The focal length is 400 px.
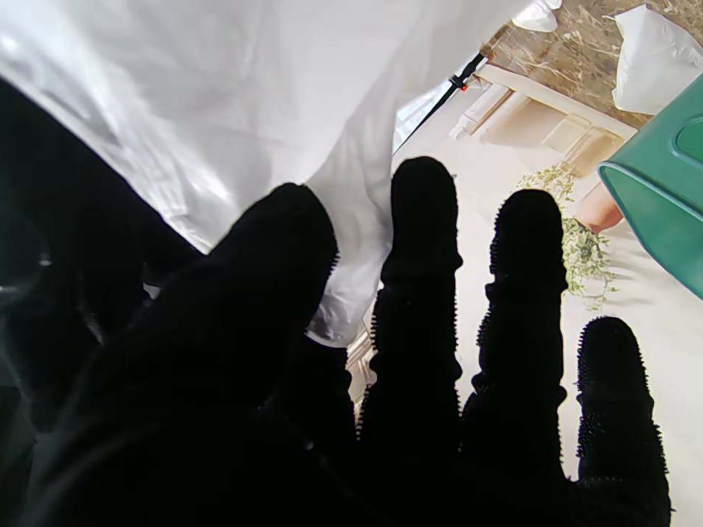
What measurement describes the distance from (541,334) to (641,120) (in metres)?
0.595

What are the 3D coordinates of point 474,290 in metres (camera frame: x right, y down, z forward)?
(0.252, 0.055, 0.791)

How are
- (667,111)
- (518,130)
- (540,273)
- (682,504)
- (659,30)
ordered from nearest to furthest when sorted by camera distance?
1. (540,273)
2. (667,111)
3. (659,30)
4. (682,504)
5. (518,130)

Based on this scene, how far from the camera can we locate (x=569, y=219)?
0.671 m

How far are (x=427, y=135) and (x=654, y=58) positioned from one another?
841mm

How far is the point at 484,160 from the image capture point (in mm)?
921

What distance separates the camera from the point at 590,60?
506mm

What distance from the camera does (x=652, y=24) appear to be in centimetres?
33.4

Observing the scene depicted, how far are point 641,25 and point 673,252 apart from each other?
220mm

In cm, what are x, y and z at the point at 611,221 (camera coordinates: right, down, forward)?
(41.9, -6.8, 61.0)

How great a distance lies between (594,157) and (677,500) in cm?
53.5

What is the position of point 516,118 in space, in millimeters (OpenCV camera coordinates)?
(384, -337, 900)

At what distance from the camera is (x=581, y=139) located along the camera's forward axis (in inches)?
28.38

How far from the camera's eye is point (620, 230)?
0.594 metres

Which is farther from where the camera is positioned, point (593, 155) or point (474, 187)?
point (474, 187)

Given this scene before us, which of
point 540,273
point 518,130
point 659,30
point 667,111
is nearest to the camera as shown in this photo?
point 540,273

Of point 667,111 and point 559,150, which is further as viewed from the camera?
point 559,150

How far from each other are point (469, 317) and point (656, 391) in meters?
0.338

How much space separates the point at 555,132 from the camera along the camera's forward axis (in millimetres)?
784

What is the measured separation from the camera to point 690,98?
22.4 centimetres

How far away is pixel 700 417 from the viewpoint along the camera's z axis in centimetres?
45.2

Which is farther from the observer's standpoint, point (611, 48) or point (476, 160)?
point (476, 160)

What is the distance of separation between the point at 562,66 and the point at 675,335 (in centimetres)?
42.9
